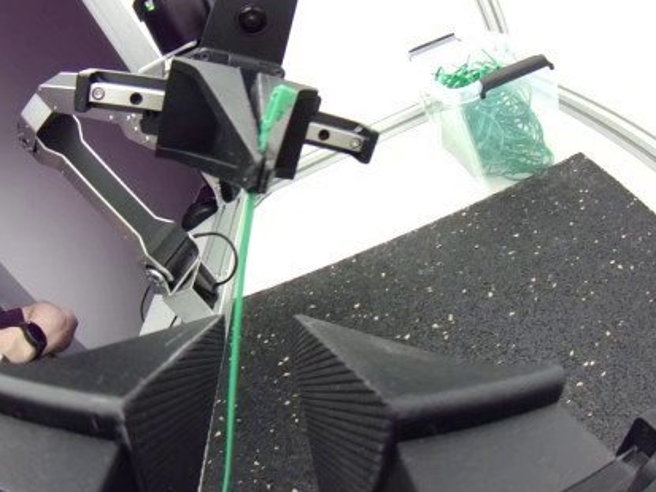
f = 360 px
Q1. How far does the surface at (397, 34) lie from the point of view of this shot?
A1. 67.7 cm.

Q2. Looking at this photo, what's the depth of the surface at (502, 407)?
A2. 4.3 cm.

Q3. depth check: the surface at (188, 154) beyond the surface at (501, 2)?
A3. No.

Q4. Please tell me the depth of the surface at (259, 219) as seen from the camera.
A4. 75.4 cm.

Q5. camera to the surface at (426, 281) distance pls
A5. 41.7 cm.

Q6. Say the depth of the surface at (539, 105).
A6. 39.9 cm.

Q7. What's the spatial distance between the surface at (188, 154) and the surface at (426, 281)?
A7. 33.5 cm.

